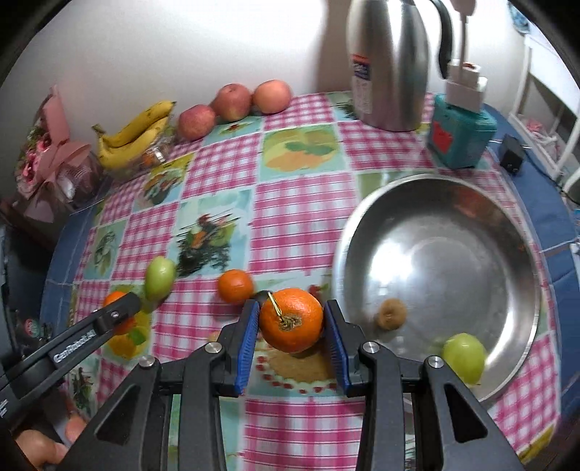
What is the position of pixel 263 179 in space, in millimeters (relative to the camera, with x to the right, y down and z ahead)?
(-34, -92, 285)

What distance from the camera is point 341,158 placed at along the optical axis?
10.76 inches

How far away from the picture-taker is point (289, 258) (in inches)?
8.93

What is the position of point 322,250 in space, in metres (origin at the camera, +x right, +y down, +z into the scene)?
(0.033, 0.002, 0.223)

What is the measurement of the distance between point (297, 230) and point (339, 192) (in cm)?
6.9

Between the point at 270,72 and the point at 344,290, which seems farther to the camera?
the point at 270,72

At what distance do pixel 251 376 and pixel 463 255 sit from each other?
248 millimetres

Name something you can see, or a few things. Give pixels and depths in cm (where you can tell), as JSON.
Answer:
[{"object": "small brown fruit", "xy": [390, 314], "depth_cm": 16.2}, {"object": "steel thermos jug", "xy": [390, 61]}, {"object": "teal box", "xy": [460, 133], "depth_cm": 18.1}, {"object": "green fruit", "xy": [465, 357], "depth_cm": 11.8}, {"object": "steel bowl", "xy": [508, 232]}]

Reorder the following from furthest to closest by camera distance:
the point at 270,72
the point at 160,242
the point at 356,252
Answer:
the point at 270,72
the point at 160,242
the point at 356,252

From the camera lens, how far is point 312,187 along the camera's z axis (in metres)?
0.262

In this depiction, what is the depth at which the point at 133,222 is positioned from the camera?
315 mm

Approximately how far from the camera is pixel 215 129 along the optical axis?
0.390m

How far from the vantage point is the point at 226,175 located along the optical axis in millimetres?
303

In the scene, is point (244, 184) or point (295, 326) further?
point (244, 184)

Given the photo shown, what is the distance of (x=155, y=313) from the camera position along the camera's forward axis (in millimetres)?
230

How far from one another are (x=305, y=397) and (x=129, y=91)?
0.643 meters

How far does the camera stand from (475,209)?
0.185 m

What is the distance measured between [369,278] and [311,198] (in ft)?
0.380
